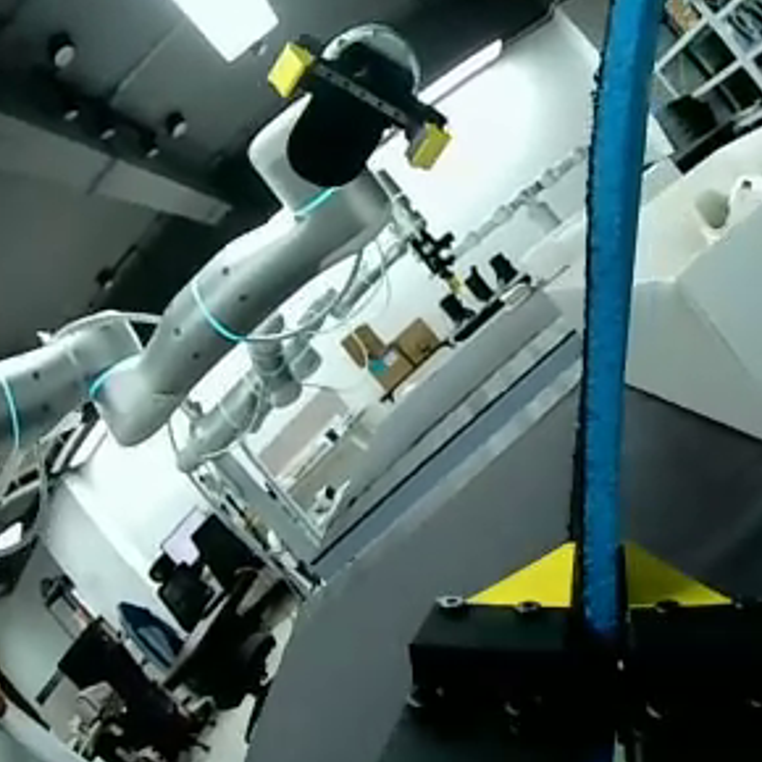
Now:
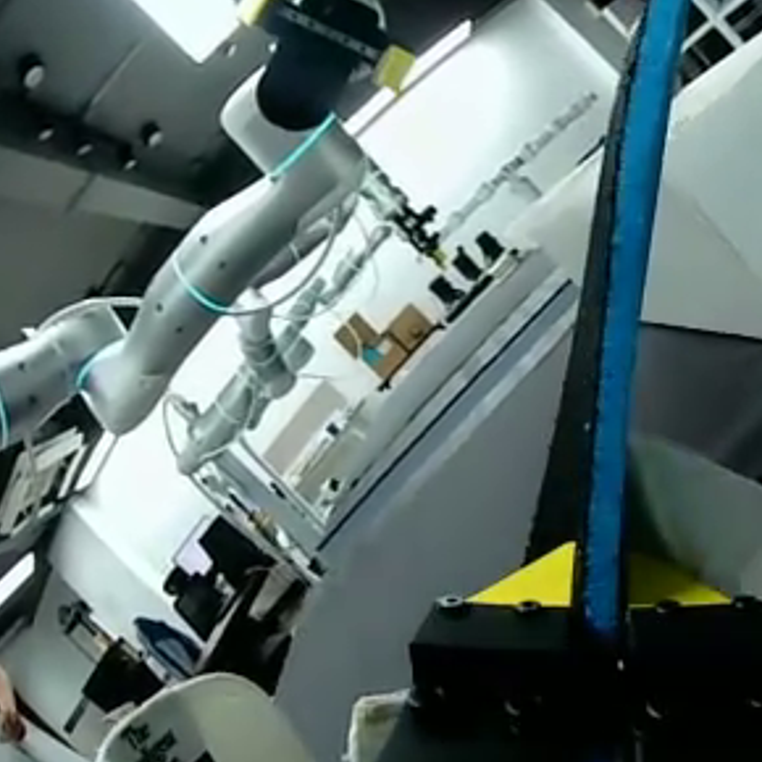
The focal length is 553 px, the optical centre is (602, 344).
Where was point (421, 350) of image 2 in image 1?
[428, 366]
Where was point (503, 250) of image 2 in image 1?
[516, 274]
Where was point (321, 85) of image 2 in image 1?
[351, 145]
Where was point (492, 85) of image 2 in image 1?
[518, 107]
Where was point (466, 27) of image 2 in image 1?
[496, 47]
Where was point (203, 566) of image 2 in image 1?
[190, 556]
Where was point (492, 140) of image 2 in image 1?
[514, 162]
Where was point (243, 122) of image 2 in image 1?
[269, 160]
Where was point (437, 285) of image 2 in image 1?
[448, 302]
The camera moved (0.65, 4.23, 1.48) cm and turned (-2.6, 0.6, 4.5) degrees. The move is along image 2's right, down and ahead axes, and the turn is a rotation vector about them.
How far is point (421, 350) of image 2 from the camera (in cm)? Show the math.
In image 1: (428, 366)
Lens distortion: small
With the camera's turn undone = (428, 366) rotated by (2.6, -0.6, -4.5) degrees = (423, 355)
Parallax in y = 355 - 350 = 5 px, too small to triangulate
Depth by eye: about 424.3 cm
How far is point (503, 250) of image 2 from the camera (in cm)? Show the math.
In image 1: (516, 274)
Lens distortion: small
With the camera's turn undone = (516, 274) rotated by (2.6, -0.6, -4.5) degrees = (503, 255)
Parallax in y = 255 - 250 = 5 px, too small to triangulate
Depth by eye: about 389.8 cm
